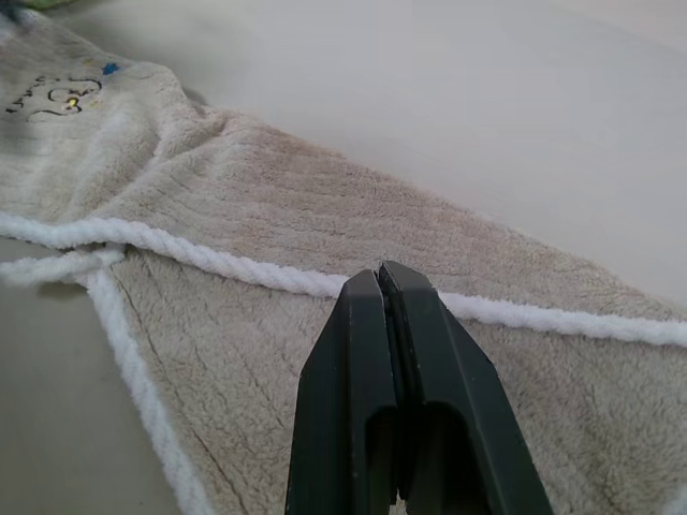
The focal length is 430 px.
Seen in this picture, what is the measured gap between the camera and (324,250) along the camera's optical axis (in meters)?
0.155

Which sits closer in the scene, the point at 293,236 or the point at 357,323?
the point at 357,323

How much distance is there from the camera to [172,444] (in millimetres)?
113

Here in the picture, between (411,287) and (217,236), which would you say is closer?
(411,287)

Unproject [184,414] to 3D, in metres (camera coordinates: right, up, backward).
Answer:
(-0.043, -0.044, -0.118)

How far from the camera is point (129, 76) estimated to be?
262 millimetres

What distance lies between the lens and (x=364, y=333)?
6.7cm

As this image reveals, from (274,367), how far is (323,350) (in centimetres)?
6.2

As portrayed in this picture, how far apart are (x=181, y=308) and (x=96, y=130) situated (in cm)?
13.9

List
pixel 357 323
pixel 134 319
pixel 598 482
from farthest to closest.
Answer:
pixel 134 319
pixel 598 482
pixel 357 323

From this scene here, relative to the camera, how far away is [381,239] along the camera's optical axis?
0.159 metres

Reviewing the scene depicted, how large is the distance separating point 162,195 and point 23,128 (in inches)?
4.72

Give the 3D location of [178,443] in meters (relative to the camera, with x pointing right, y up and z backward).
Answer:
(-0.043, -0.050, -0.113)

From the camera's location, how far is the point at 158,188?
0.181 meters

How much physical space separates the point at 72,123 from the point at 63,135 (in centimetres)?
1.1

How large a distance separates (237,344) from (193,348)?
0.045 feet

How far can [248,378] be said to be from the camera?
123mm

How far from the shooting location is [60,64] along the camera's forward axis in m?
0.274

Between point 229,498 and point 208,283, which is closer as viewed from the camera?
point 229,498

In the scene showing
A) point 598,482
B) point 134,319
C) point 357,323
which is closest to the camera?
point 357,323

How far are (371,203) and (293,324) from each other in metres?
0.065

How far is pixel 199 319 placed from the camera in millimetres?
139

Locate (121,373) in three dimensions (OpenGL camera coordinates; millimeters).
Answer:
(-66, -36, -129)
